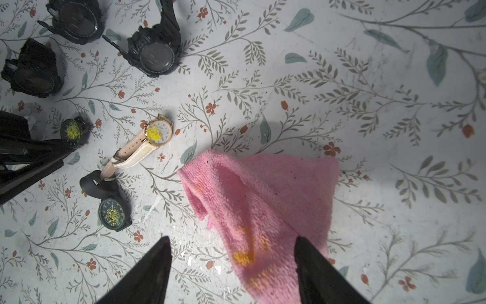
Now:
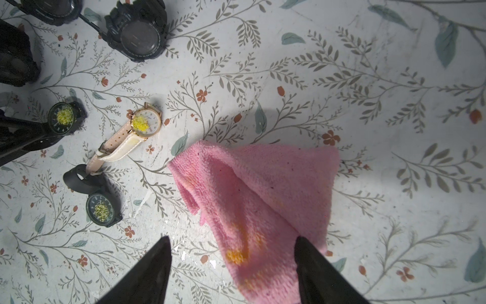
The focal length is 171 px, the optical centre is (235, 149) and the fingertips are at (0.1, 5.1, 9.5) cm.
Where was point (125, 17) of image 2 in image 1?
[145, 39]
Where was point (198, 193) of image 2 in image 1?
[206, 198]
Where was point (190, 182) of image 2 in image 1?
[199, 188]
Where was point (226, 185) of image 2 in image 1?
[234, 191]
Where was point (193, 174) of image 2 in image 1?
[202, 180]
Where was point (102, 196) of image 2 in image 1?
[114, 201]
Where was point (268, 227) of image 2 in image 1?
[273, 231]
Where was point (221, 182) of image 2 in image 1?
[229, 188]
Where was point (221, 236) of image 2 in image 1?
[228, 239]
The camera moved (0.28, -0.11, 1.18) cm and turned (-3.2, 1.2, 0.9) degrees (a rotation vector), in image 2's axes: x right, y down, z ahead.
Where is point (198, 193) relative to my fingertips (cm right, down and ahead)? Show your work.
Same point in image 1: (206, 198)
Lens distortion: small
Without the rotation = (206, 198) rotated by (3.2, -1.2, -0.9) degrees = (203, 188)
Shift in x = 203 − 198 = 5 px, too small to triangulate
Depth by eye ≈ 14.8 cm
Right of the camera ≈ -3.2 cm
Down from the camera ≈ 3.5 cm
Offset = (right, down, depth) − fingertips = (-3.2, 3.5, 14.8) − (0.1, 5.1, 9.5) = (-3.3, -1.6, 5.3) cm
Would closing now pinch that exact spot? no
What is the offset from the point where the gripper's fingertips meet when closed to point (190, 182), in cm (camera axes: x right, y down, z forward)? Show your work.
Same point in image 1: (199, 188)
Lens distortion: small
Without the rotation = (199, 188) rotated by (3.2, -1.2, -0.9) degrees = (196, 179)
Shift in x = 196 − 190 = 6 px, too small to triangulate
Depth by eye ≈ 15.3 cm
Right of the camera ≈ -4.0 cm
Down from the camera ≈ 2.8 cm
Offset = (right, down, depth) − fingertips = (-4.0, 2.8, 15.3) − (0.1, 5.1, 9.5) = (-4.1, -2.3, 5.8) cm
Would closing now pinch that exact spot? no
